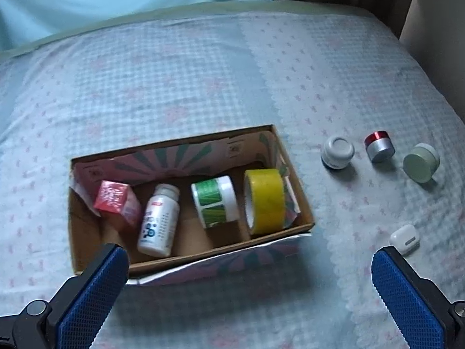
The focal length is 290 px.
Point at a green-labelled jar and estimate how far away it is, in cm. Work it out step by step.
Position in the image: (214, 200)
Edge pixels: (209, 179), (221, 224)
Span in the image = sqrt((221 - 209)^2 + (224 - 179)^2) = 47 px
Actual span: about 6.6 cm
Distance from the camera = focal length * actual span / span in the image = 290 * 6.6 / 47 = 40.7 cm
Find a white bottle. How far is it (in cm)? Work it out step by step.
Position in the image: (158, 219)
Edge pixels: (143, 216), (177, 224)
Span in the image = sqrt((177 - 143)^2 + (224 - 216)^2) = 35 px
Actual span: about 5.0 cm
Distance from the camera = focal length * actual span / span in the image = 290 * 5.0 / 35 = 41.4 cm
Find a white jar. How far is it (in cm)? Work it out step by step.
Position in the image: (337, 152)
Edge pixels: (329, 169), (343, 138)
Span in the image = sqrt((343 - 329)^2 + (169 - 138)^2) = 34 px
Actual span: about 6.1 cm
Distance from the camera = focal length * actual span / span in the image = 290 * 6.1 / 34 = 52.0 cm
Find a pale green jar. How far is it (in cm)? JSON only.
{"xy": [420, 163], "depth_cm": 49.0}
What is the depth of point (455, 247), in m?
0.442
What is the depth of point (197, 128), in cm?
53.2
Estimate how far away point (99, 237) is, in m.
0.393
